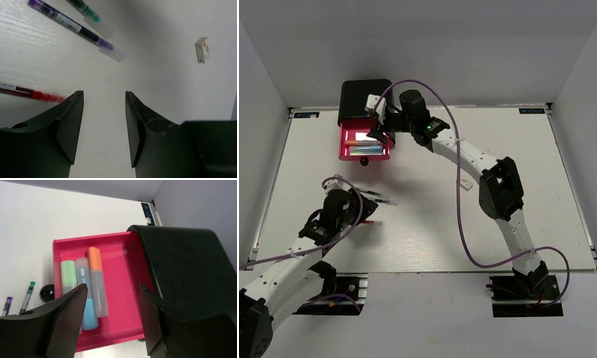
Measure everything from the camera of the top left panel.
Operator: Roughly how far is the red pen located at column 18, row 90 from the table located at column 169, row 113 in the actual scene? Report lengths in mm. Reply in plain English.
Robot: Between the red pen located at column 18, row 90 and the table located at column 169, row 113, the distance is 300 mm.
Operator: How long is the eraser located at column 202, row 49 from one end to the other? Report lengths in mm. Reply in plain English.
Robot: The overall length of the eraser located at column 202, row 49 works out to 61 mm.
